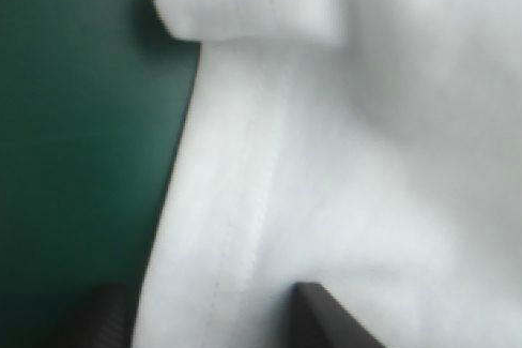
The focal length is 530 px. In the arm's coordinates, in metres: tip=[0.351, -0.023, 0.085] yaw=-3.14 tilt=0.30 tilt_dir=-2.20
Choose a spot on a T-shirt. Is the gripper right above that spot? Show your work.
T-shirt: at (223, 273)
Where the gripper would land: (214, 320)
Error right in the image ≈ 0.001 m
Error up in the image ≈ 0.012 m
Image right, in the arm's axes = (cos(yaw), sin(yaw)) = (cos(-3.14), sin(-3.14)) = (-1.000, -0.002)
Image up, in the arm's axes = (-sin(yaw), cos(yaw)) = (0.002, -1.000)
Move = error right × image right + error up × image up = 0.001 × (-1.000, -0.002) + 0.012 × (0.002, -1.000) = (-0.001, -0.012) m
Goal = tip + move = (0.351, -0.023) + (-0.001, -0.012) = (0.350, -0.035) m
Distance to move = √((-0.001)² + (-0.012)²) = 0.012 m
Lined up (within 0.02 m)? 0.012 < 0.02, so yes
